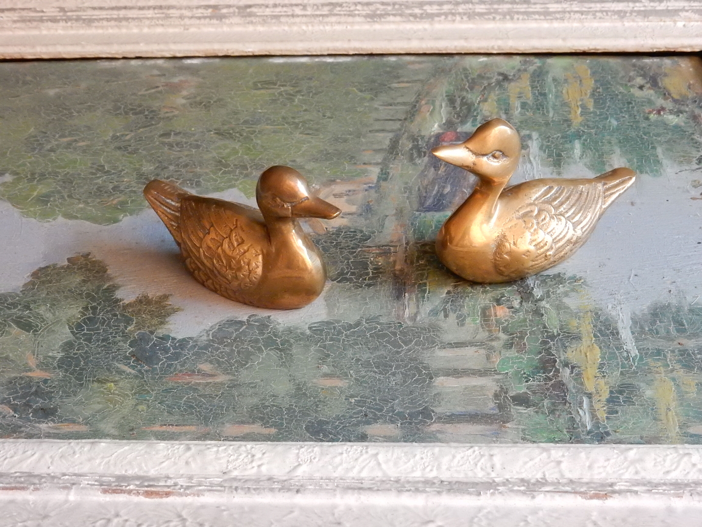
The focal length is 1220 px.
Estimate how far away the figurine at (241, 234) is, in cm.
47.8
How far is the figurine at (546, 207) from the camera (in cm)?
48.5
